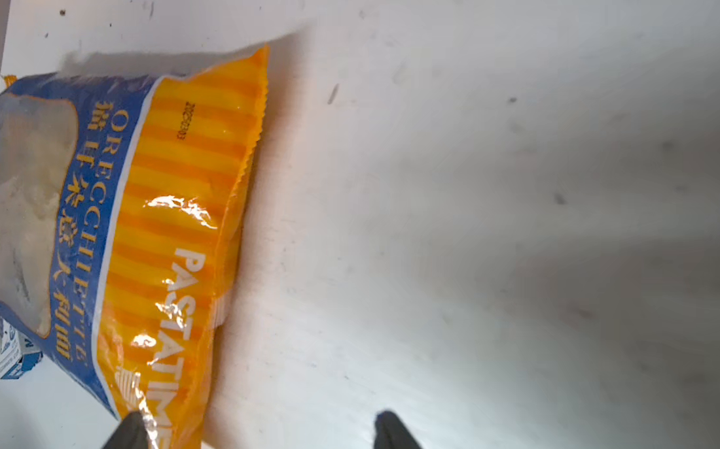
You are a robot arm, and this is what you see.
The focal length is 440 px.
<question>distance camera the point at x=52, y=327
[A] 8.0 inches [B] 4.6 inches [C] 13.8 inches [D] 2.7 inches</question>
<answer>[A] 8.0 inches</answer>
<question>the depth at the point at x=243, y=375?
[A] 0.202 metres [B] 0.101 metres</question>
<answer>[A] 0.202 metres</answer>
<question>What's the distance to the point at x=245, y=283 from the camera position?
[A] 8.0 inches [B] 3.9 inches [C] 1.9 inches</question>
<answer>[A] 8.0 inches</answer>
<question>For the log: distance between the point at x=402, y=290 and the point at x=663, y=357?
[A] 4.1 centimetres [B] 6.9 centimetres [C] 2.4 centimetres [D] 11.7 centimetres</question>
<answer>[B] 6.9 centimetres</answer>
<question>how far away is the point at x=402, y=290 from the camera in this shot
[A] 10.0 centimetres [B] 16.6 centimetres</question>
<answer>[B] 16.6 centimetres</answer>
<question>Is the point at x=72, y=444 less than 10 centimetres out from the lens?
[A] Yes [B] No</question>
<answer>[B] No</answer>
